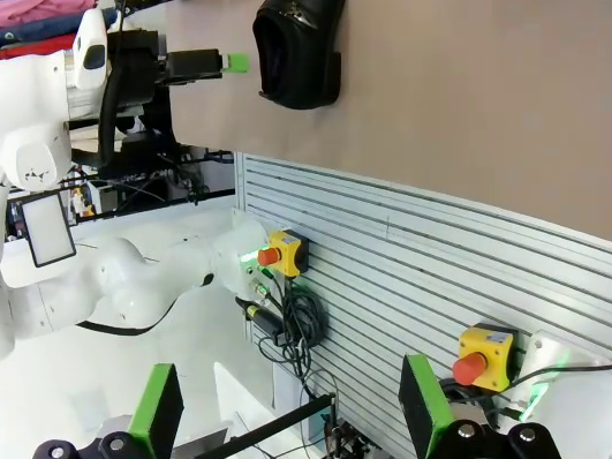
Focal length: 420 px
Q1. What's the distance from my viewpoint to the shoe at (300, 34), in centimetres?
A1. 46.7 centimetres

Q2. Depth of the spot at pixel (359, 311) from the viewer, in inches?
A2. 32.2 inches

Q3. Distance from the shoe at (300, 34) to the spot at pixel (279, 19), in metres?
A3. 0.033 metres

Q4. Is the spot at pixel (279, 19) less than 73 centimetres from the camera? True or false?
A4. true

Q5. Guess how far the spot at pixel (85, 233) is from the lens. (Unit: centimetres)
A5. 110.3 centimetres

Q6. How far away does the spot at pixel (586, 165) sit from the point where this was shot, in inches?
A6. 12.4 inches

